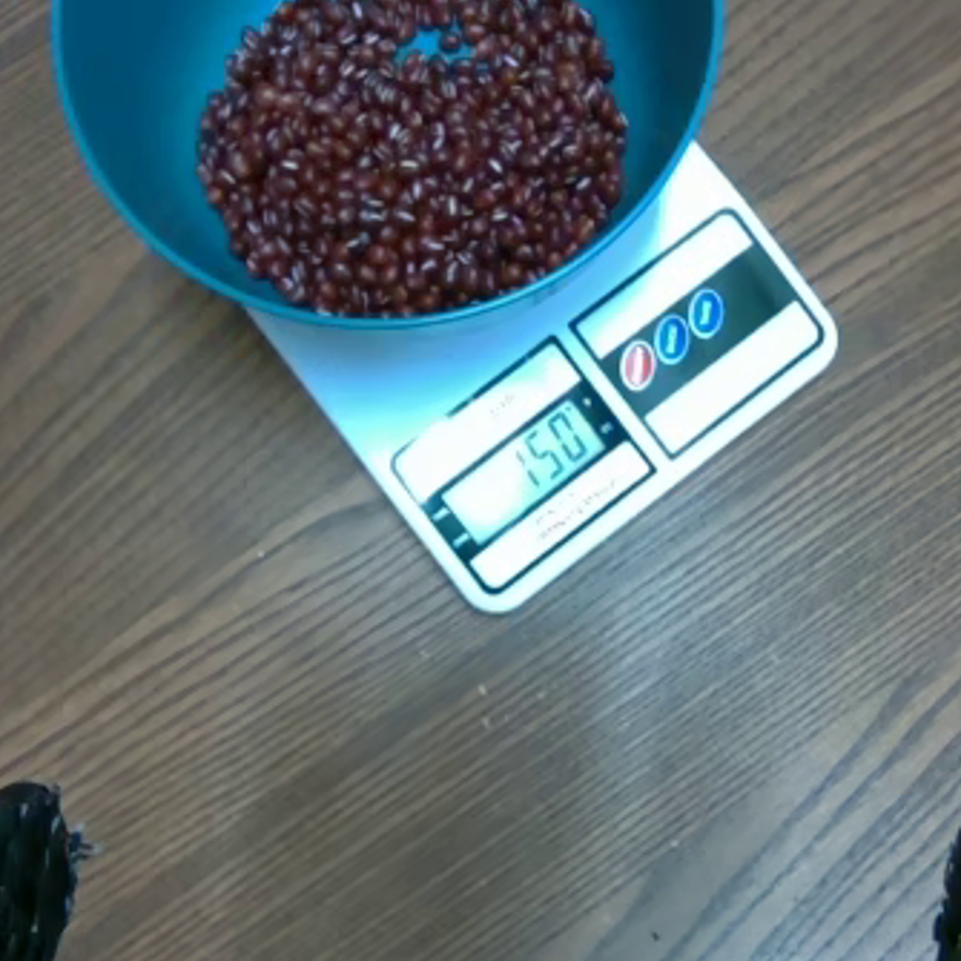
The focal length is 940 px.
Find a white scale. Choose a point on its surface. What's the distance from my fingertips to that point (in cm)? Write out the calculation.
Where the fingertips would meet: at (516, 840), depth ≈ 9.5 cm
White scale: at (532, 417), depth ≈ 30.1 cm
Ahead = object depth − fingertip depth = 30.1 − 9.5 = 20.6 cm
Right of the fingertips ≈ 0.3 cm
Down from the fingertips ≈ -6.4 cm
Total distance = √(ahead² + right² + down²) = √(20.6² + 0.3² + (-6.4)²) = 21.6 cm
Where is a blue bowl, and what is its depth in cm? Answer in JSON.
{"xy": [141, 44], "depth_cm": 25.7}
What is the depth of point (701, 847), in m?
0.304
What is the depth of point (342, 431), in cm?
29.9
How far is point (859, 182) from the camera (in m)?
0.332
